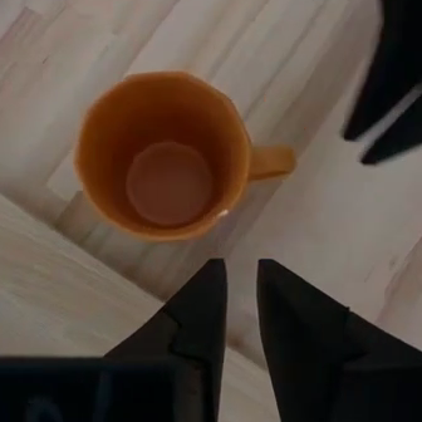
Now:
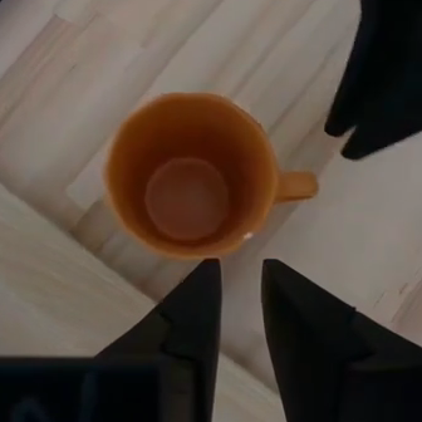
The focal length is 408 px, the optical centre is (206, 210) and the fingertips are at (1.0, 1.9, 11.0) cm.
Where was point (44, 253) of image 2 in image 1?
[26, 245]
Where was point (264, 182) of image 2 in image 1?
[239, 159]
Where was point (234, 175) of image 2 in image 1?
[215, 158]
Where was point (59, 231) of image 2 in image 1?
[43, 225]
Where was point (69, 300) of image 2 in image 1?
[54, 291]
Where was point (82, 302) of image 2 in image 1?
[67, 292]
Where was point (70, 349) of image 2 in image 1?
[62, 341]
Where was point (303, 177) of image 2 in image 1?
[278, 153]
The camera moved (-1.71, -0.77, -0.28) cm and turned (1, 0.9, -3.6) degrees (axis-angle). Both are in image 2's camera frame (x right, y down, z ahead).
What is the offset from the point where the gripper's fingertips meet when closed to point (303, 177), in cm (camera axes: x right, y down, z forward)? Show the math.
In image 1: (278, 153)
Lens distortion: small
With the camera's turn undone = (278, 153) rotated by (-1, -0.9, 3.6) degrees = (274, 165)
Parallax in x = 274 − 303 = -29 px
Pixels from centre = 274 − 206 = 68 px
Depth = (focal length × move right − pixels from centre × move ahead) / parallax = (408 × (-1.71) − 68 × (-0.28)) / (-29) = (-697.68 − (-19.04)) / (-29) = -678.64 / (-29) = 23.4 cm
Right of the camera = (x − centre x) × depth / focal length = (303 − 206) × 23.4 / 408 = 5.6 cm
Down from the camera = (y − centre y) × depth / focal length = (177 − 210) × 23.4 / 408 = -1.9 cm
Offset = (right, down, depth) − fingertips = (5.6, -1.9, 23.4) − (1.0, 1.9, 11.0) = (4.6, -3.8, 12.4) cm
Between the fingers? no
